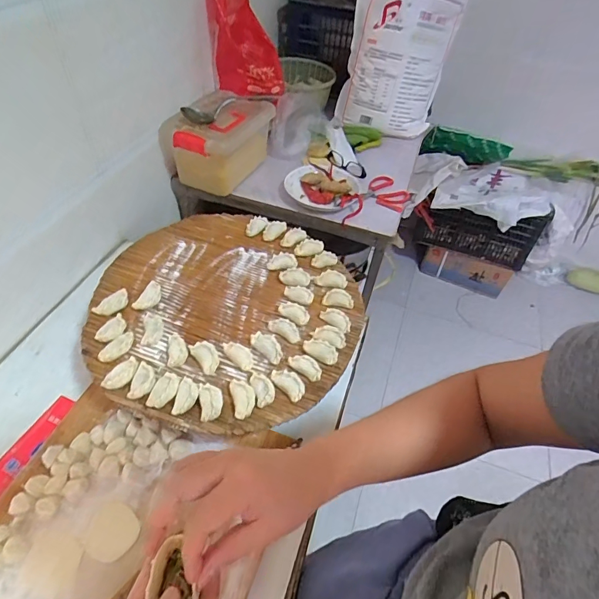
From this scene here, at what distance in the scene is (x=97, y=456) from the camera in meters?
0.60

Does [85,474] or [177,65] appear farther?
[177,65]

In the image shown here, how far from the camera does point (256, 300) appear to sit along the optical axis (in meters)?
0.72

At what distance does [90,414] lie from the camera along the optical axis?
65.4 cm

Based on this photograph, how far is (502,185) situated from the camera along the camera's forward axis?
1708mm

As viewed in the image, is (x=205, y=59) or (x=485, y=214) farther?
(x=485, y=214)

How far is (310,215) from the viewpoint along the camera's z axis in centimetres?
105.2

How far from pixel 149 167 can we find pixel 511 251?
4.822ft

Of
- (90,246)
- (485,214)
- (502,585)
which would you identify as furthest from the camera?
(485,214)

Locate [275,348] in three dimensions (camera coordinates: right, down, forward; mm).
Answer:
(-37, 77, 634)

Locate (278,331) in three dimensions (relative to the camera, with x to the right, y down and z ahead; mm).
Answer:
(-34, 53, 668)

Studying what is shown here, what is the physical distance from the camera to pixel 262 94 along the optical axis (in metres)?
1.17

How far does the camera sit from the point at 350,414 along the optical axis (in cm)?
153.1

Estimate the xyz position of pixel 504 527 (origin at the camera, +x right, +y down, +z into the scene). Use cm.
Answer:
(13.6, 15.1, 26.8)

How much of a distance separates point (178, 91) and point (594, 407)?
1.11 metres

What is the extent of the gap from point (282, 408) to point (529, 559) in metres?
0.39

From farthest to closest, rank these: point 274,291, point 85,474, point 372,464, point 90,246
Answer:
point 90,246 → point 274,291 → point 85,474 → point 372,464

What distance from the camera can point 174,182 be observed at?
111.6 centimetres

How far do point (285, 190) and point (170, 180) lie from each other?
322mm

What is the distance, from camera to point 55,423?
66.1 cm

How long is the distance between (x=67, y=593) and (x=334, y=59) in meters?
1.67

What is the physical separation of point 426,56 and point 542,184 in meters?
0.84
